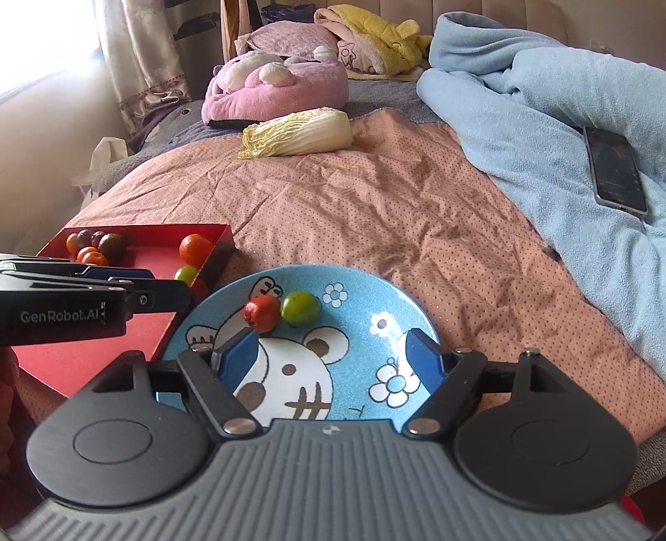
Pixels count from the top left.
Is the point at (460, 290) nearer the camera than the point at (413, 80), or is it the reverse?
Answer:
the point at (460, 290)
What's the as-the-crow-flies distance from the point at (325, 133) to the point at (92, 321)? Roughly is fine.
Answer:
approx. 0.46 m
What's the depth of the point at (401, 261) in this frame? Roughly is fine.
Answer:
approx. 0.30 m
